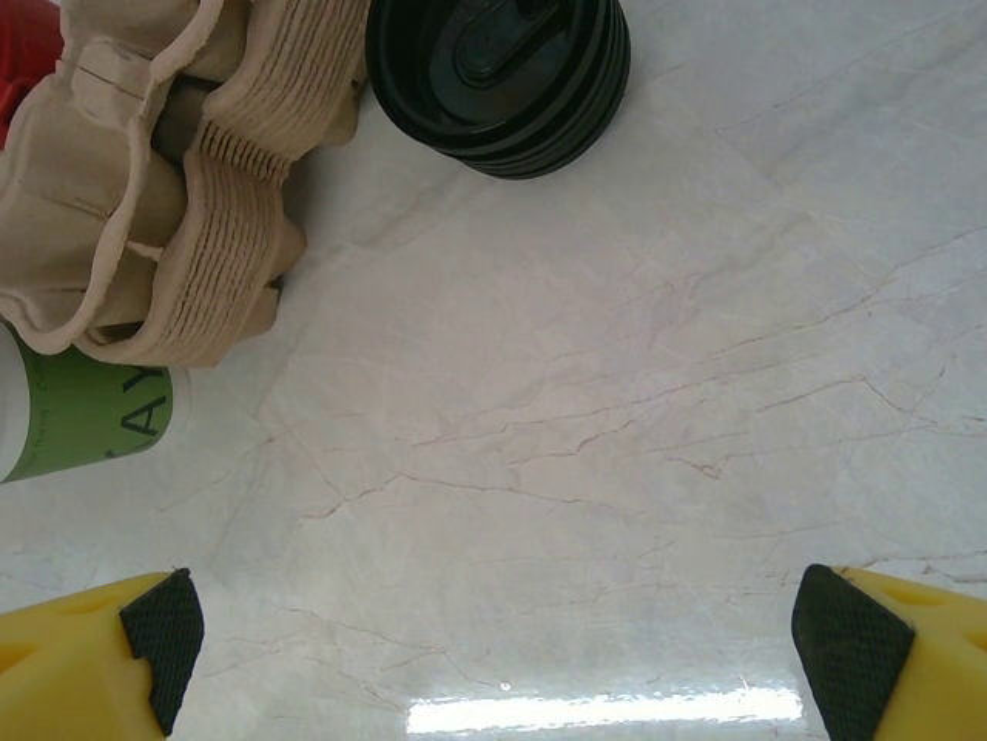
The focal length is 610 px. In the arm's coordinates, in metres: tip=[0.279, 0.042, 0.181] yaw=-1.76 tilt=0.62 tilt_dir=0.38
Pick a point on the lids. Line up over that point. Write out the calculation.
Lids: pixel (501, 77)
Spot straight below the gripper: (645, 476)
Offset right in the picture ≈ -0.039 m
Offset up in the picture ≈ 0.152 m
Picture right, in the arm's axes = (cos(yaw), sin(yaw)) = (cos(-1.76), sin(-1.76)) = (-0.188, -0.982)
Picture up, in the arm's axes = (-sin(yaw), cos(yaw)) = (0.982, -0.188)
Move = offset right × picture right + offset up × picture up = -0.039 × (-0.188, -0.982) + 0.152 × (0.982, -0.188) = (0.157, 0.010) m
Goal = tip + move = (0.279, 0.042) + (0.157, 0.010) = (0.436, 0.052) m
Length of the move = √(0.157² + 0.010²) = 0.157 m
Lined up already (within 0.02 m)? 0.157 ≥ 0.02, so no
